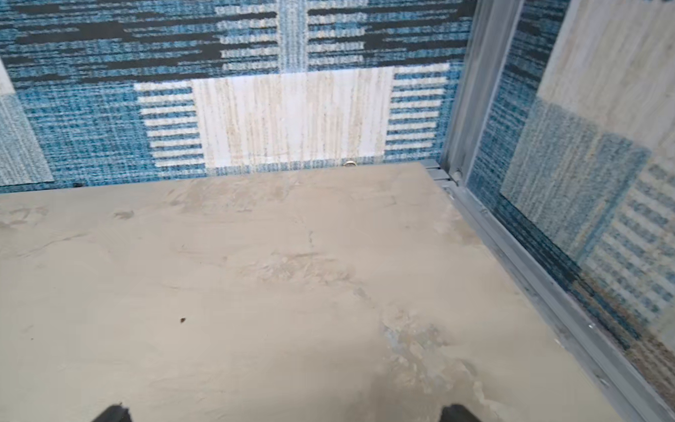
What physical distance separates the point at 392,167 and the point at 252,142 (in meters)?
0.190

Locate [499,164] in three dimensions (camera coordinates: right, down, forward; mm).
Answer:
(193, -51, 459)

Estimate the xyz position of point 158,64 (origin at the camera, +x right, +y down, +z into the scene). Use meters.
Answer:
(-0.216, -0.163, 0.387)

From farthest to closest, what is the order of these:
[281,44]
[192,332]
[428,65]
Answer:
[428,65] > [281,44] > [192,332]

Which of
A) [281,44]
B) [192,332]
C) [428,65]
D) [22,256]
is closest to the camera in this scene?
[192,332]

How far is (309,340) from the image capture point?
25.1 cm

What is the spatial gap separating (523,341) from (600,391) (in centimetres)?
4.8

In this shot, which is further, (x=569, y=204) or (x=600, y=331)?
(x=569, y=204)

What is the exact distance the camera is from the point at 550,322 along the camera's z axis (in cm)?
30.1

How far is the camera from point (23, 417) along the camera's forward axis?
18.1cm

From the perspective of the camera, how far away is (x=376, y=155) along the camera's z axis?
49.8 cm

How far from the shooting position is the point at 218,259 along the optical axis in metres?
0.312

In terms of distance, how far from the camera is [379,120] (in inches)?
18.56

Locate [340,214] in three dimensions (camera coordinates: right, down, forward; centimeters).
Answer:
(0.0, 0.4, 38.5)

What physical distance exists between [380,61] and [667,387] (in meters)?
0.377

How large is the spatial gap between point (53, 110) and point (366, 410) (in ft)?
1.559

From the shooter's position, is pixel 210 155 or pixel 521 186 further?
pixel 210 155

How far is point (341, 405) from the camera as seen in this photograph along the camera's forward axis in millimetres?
215

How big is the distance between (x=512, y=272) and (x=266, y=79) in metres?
0.334

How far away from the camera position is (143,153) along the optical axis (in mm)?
432

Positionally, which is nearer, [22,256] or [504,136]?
[22,256]

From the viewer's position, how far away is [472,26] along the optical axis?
0.434 m
